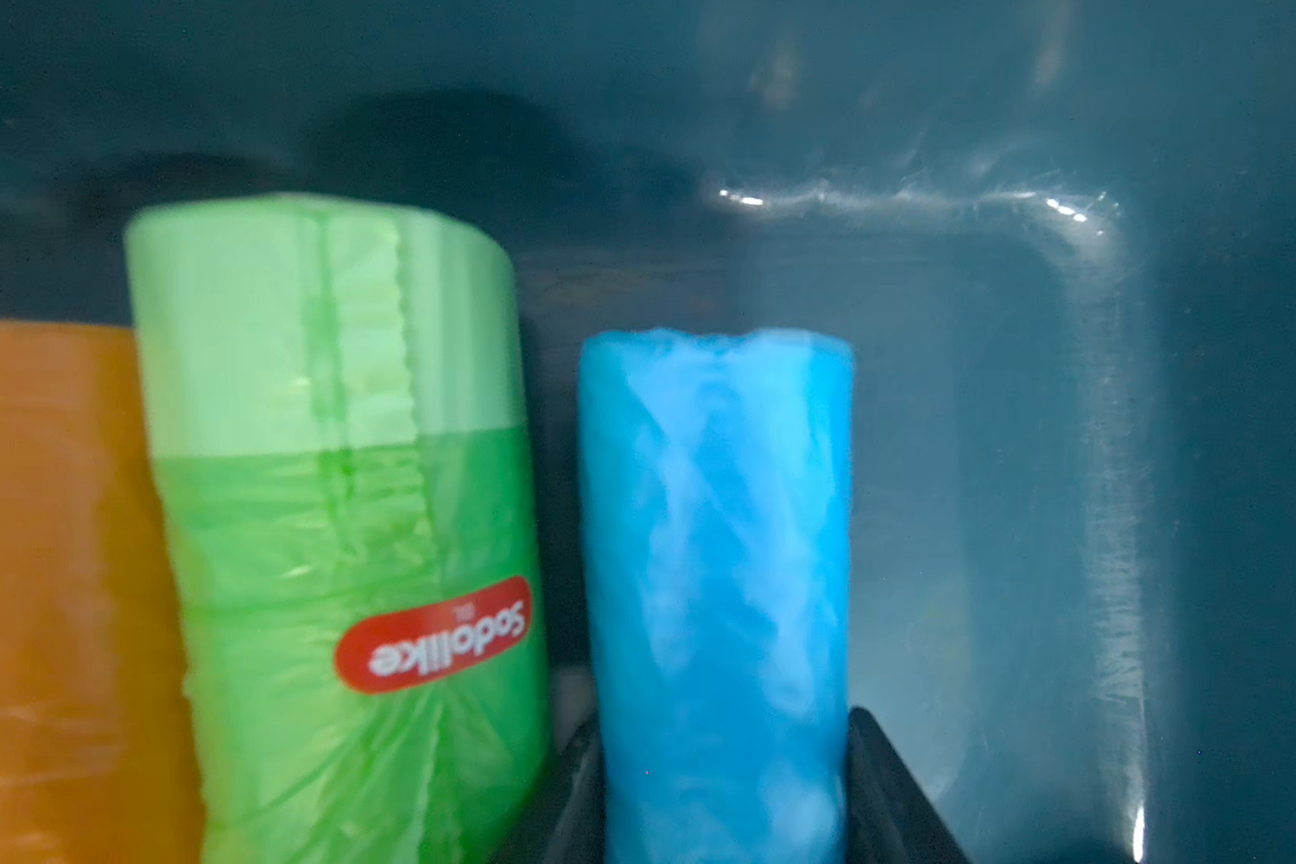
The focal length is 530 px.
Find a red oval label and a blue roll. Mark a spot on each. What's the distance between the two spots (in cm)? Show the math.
Red oval label: at (406, 648), depth ≈ 6.6 cm
Blue roll: at (712, 420), depth ≈ 7.4 cm
Gap across the image ≈ 4.6 cm
Depth gap = 7.4 - 6.6 = 0.8 cm
Total distance = √(gap across the image² + depth gap²) = √(4.6² + 0.8²) = 4.7 cm
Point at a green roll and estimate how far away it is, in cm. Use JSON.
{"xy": [327, 324], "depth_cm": 6.4}
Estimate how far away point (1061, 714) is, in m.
0.14
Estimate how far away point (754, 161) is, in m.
0.11
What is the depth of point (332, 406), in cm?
6.4
